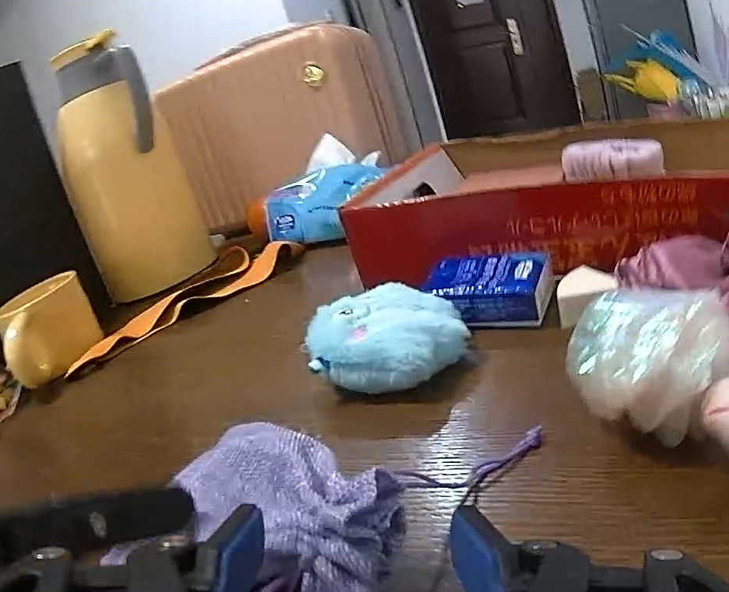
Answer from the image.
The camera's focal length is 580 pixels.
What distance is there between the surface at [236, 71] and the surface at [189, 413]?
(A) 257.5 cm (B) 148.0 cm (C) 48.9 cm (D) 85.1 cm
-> (C) 48.9 cm
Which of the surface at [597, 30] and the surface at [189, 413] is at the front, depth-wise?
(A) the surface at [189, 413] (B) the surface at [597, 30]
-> (A) the surface at [189, 413]
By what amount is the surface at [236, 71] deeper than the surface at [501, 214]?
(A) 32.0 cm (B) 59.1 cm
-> (A) 32.0 cm
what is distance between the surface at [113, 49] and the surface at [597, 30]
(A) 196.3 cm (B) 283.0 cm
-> (B) 283.0 cm
